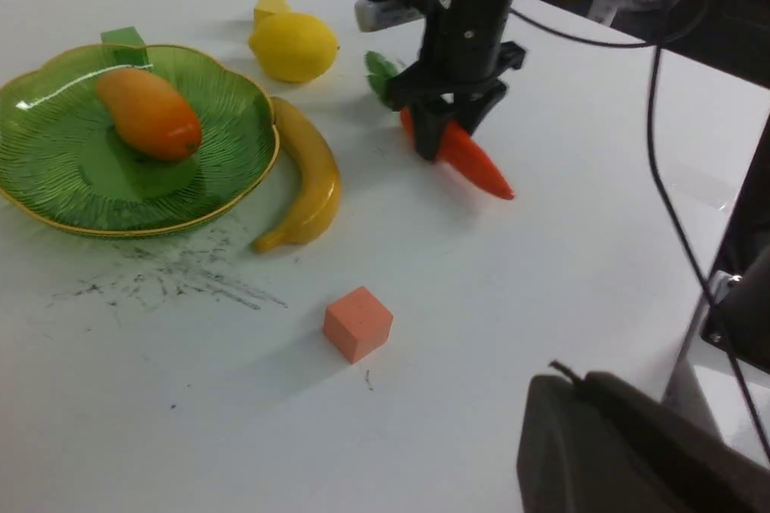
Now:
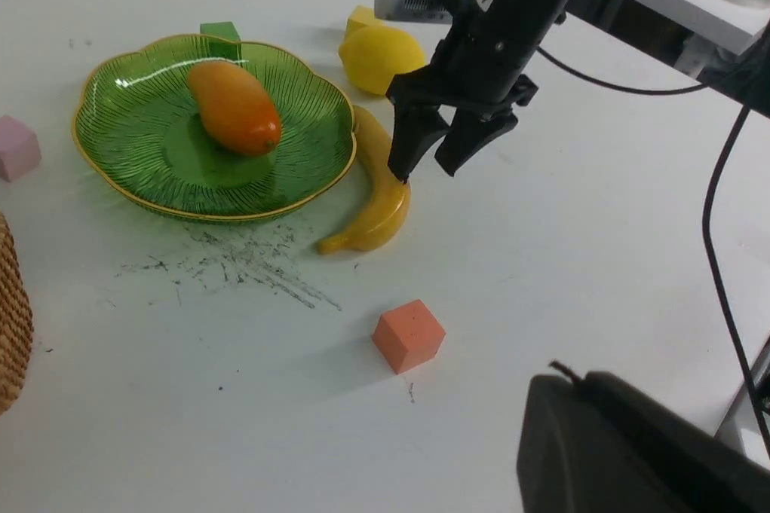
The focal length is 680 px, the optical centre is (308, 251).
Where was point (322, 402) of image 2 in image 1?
[278, 403]
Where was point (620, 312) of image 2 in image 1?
[559, 268]
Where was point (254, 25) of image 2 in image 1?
[160, 27]
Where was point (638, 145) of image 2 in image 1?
[556, 99]
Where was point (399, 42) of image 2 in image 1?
[308, 27]
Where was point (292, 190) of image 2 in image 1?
[222, 192]
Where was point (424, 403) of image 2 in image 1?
[381, 387]
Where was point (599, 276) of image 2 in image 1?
[535, 235]
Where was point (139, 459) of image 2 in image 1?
[96, 493]
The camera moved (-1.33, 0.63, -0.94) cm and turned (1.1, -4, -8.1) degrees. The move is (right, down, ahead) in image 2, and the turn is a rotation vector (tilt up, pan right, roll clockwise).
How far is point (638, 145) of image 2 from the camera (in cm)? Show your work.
Match in image 1: (556, 99)
Lens distortion: small
Corrected for the turn = (556, 99) rotated by (-1.1, 4, 8.1) degrees = (629, 149)
Shift in x = 629 - 638 = -9 px, too small to triangulate
Depth ≈ 75.9 cm
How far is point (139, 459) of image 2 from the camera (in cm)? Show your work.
Match in image 1: (96, 493)
Lens distortion: small
Corrected for the turn = (96, 493) rotated by (-1.1, 4, 8.1) degrees = (114, 474)
Shift in x = 114 - 139 = -25 px
Pixels from centre = 114 - 308 = -194 px
Depth = (focal length * move right - pixels from centre * move ahead) / shift = (680 * (-1.33) - (-194) * (-0.94)) / (-25) = (-904.4 - 182.36) / (-25) = -1086.76 / (-25) = 43.5 cm
